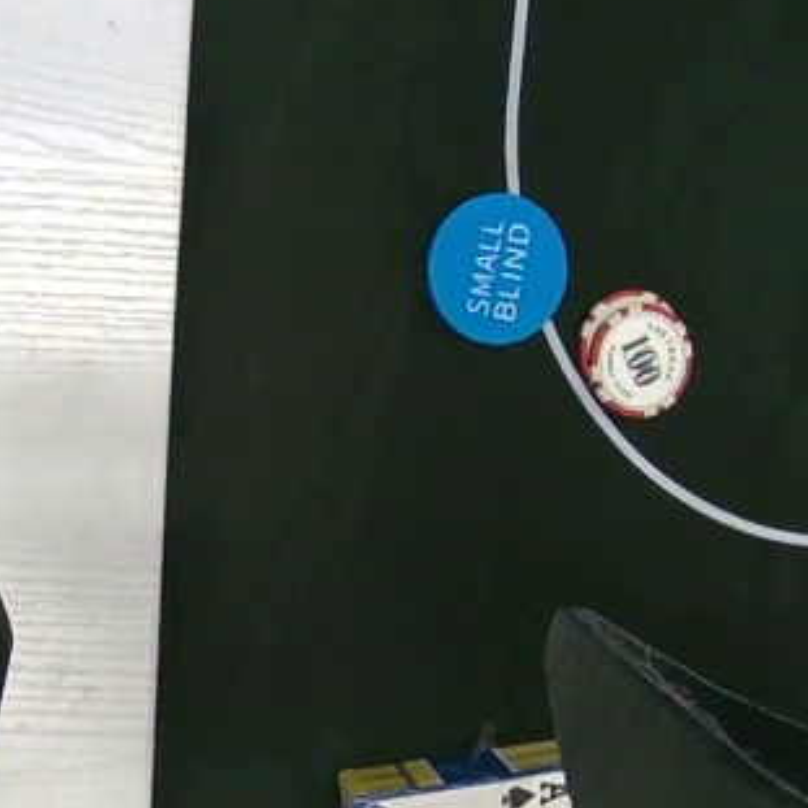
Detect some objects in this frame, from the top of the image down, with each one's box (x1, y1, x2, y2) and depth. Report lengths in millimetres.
1. blue small blind button: [429, 192, 566, 346]; 345 mm
2. red white poker chip: [579, 288, 694, 418]; 361 mm

